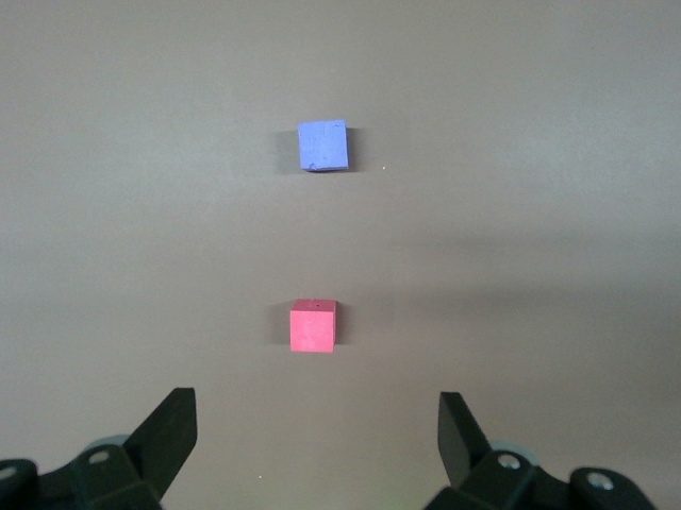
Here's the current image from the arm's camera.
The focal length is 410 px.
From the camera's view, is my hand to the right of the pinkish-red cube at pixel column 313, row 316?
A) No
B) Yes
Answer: B
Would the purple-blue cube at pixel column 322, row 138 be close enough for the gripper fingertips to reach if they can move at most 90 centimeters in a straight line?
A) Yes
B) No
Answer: A
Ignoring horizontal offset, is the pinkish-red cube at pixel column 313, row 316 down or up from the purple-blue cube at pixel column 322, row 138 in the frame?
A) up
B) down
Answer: B
